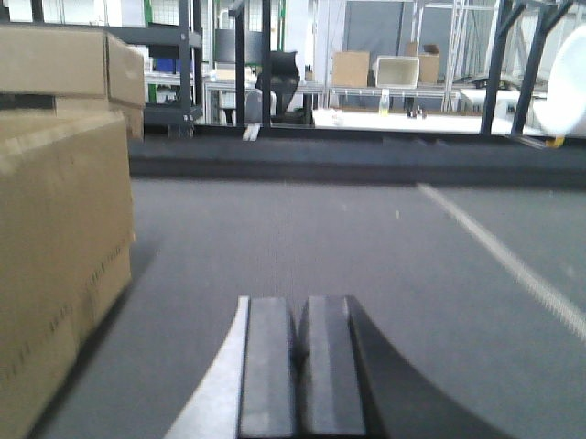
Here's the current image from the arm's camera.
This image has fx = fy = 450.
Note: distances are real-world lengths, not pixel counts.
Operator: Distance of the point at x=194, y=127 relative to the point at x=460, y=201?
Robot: 1190 millimeters
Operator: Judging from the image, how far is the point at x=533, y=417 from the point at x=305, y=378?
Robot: 345 millimeters
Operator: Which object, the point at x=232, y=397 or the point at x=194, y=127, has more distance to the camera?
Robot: The point at x=194, y=127
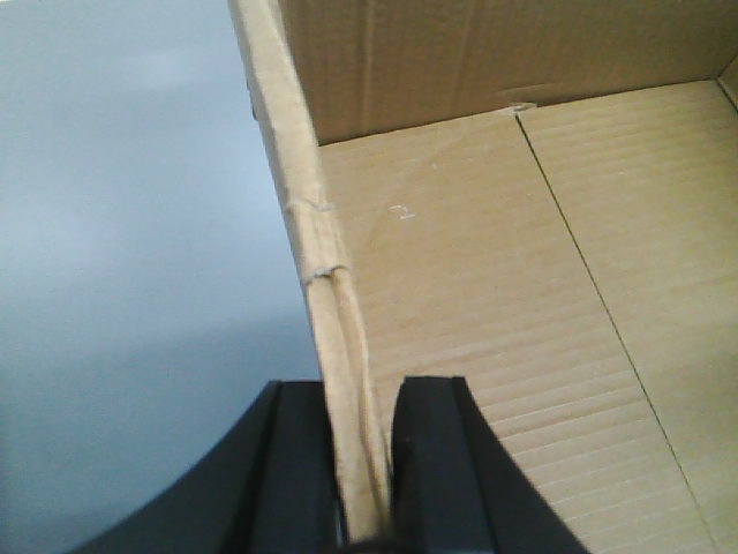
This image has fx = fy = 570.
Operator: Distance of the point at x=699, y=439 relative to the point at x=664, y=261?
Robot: 97 millimeters
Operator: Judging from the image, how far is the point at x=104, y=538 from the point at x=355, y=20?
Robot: 238 millimeters
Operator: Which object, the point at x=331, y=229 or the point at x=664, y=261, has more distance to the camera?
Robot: The point at x=664, y=261
